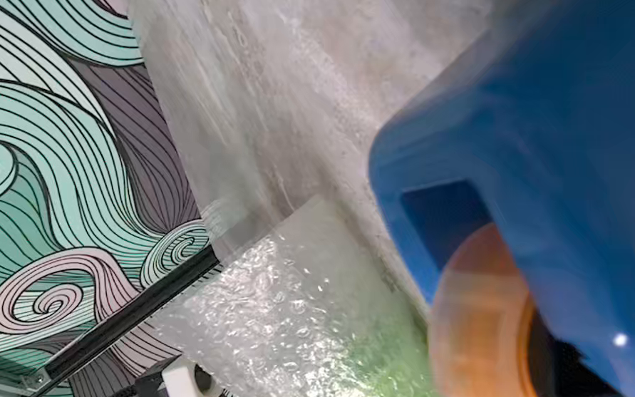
[request] What's the range from the camera to point (x=57, y=286)? Roughly is fine.
[reply] Around 0.63 m.
[request] Does the camera see point (x=152, y=51) from a shorter distance than point (x=344, y=322)?
[reply] No.
[request] Point (x=147, y=253) — depth? Roughly is fine.
[reply] The depth is 0.72 m.
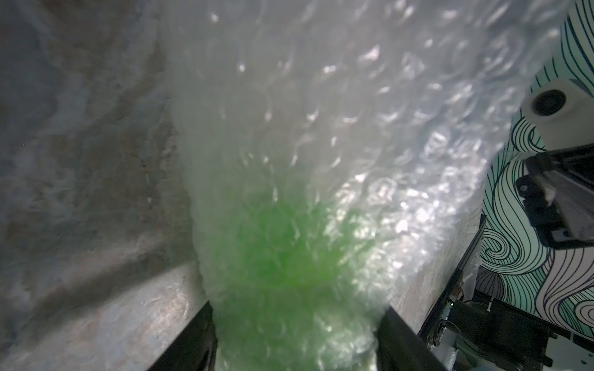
[request] What's the range from the camera to point (x=142, y=39)? Roughly is fine.
[reply] Around 0.08 m.
[request] Does the camera see point (x=495, y=224) from a shorter distance than point (x=159, y=154)?
[reply] No.
[request] Point (x=496, y=262) — depth? Roughly is fine.
[reply] The depth is 0.62 m.
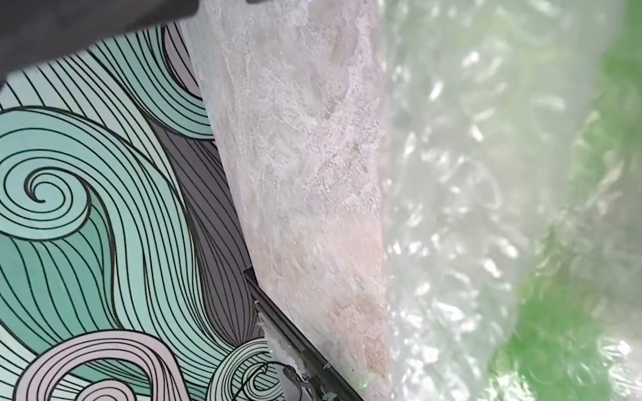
[request] What's the range from the camera to point (x=352, y=265)? Roughly is fine.
[reply] Around 0.31 m.
[request] Does the camera see point (x=201, y=371) from a shorter distance than point (x=327, y=209)?
[reply] No.
[request] Point (x=371, y=203) — depth? Roughly is fine.
[reply] The depth is 0.26 m.
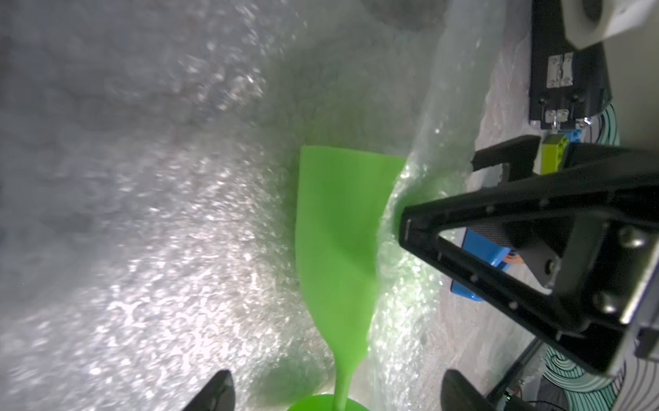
[request] What's the range from the camera to point (x=541, y=82)? Roughly is fine.
[reply] Around 0.32 m.
[request] Does the camera see point (x=113, y=367) from a shorter distance than point (x=622, y=15)?
[reply] No.
[request] Point (x=243, y=156) — depth? Roughly is fine.
[reply] The depth is 0.14 m.
